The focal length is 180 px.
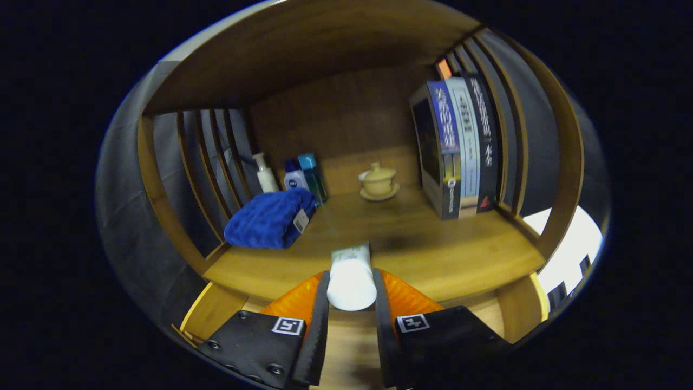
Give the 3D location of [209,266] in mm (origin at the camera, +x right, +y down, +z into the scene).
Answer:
(-409, 212, 350)

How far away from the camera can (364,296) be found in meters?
0.108

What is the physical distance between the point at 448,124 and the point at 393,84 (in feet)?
1.034

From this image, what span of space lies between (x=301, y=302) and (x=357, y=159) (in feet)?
1.858

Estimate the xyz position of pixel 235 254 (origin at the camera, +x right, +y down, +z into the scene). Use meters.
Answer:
(-0.326, 0.168, 0.401)

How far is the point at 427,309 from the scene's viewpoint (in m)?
0.075

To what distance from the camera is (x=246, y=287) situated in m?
0.282

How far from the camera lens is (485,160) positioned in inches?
11.68

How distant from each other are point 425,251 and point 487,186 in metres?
0.234

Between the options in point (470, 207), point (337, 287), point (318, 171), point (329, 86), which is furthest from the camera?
point (318, 171)

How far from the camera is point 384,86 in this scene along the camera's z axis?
451 mm

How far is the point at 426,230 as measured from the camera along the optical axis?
363 mm

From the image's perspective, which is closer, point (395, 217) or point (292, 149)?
point (395, 217)

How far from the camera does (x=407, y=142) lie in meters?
0.548

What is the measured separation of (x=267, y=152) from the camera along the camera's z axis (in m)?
0.621

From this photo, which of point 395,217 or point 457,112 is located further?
point 395,217

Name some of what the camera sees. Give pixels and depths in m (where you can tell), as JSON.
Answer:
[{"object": "wooden counter", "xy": [433, 254], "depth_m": 0.292}, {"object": "folded blue towel", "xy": [269, 219]}, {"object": "pale green printed label", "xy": [352, 253]}]

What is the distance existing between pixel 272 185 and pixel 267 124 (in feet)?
0.900
